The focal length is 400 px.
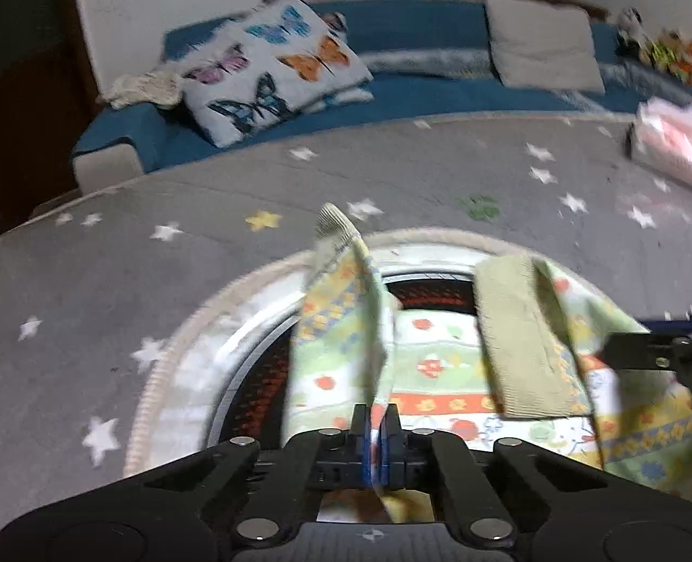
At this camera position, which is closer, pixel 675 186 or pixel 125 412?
pixel 125 412

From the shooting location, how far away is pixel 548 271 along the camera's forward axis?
0.22 metres

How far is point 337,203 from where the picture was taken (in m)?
0.30

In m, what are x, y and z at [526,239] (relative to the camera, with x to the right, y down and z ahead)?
(0.127, -0.032, 0.264)

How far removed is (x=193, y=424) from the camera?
186 millimetres

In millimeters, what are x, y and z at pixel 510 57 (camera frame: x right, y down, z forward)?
(701, -1017, 1472)

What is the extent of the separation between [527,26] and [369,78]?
826mm

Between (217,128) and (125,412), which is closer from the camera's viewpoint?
(125,412)

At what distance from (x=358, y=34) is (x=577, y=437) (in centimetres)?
167.3

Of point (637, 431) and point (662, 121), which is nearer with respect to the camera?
point (637, 431)

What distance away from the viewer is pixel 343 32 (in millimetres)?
1358

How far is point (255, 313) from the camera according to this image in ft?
0.77

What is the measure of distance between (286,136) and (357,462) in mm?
1165

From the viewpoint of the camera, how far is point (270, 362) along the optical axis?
0.21m

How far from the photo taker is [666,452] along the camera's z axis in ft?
0.45

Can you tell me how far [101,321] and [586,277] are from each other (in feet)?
1.09

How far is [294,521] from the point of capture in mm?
60

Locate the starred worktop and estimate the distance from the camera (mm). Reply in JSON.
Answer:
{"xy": [103, 273], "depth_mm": 274}
